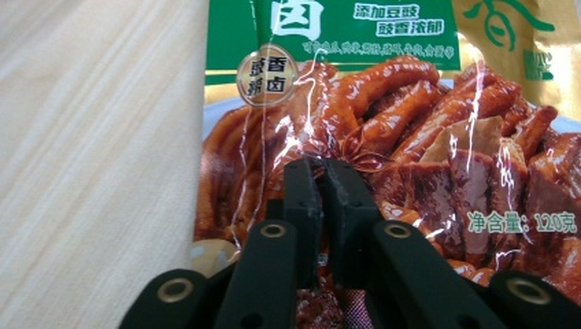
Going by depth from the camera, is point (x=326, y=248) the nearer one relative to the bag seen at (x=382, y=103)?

Yes.

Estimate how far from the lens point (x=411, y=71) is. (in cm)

12.0 centimetres.

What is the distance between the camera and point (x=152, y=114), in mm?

131 millimetres.

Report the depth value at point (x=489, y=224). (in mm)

104 millimetres.

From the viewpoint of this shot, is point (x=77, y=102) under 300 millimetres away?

Yes.

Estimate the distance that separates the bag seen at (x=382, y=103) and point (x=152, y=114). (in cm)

9.8 centimetres.

